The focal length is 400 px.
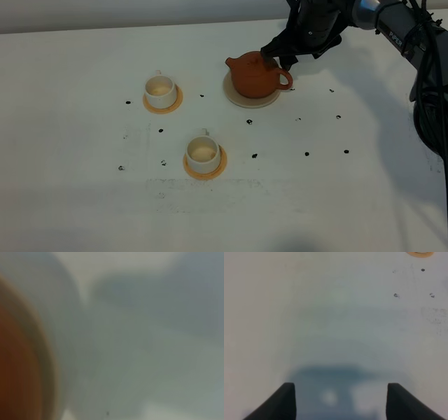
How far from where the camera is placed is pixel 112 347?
0.168 m

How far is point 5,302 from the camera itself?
0.532 ft

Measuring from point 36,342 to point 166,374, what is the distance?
0.183ft

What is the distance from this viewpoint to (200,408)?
17.1 cm

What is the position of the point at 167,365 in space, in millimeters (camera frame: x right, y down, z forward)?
(24, 12, 169)

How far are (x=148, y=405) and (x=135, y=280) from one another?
53 millimetres

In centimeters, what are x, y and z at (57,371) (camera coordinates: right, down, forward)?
(-2.3, 1.5, 16.8)

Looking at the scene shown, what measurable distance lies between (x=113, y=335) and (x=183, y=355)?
0.101ft

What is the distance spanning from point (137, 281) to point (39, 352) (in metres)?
0.050

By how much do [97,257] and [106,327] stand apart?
0.095ft

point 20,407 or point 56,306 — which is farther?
point 56,306

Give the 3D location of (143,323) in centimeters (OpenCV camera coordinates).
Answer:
(1.3, -0.5, 16.8)

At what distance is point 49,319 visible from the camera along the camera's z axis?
167 millimetres

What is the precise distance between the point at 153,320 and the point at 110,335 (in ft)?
0.063

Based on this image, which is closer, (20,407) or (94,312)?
(20,407)

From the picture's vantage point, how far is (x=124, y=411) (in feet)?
0.556

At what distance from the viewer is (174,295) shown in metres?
0.169

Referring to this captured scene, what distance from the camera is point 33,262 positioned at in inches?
6.53

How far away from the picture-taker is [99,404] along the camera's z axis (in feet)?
0.555

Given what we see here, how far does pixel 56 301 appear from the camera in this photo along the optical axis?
16.7cm

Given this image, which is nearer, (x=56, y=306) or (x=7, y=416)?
(x=7, y=416)
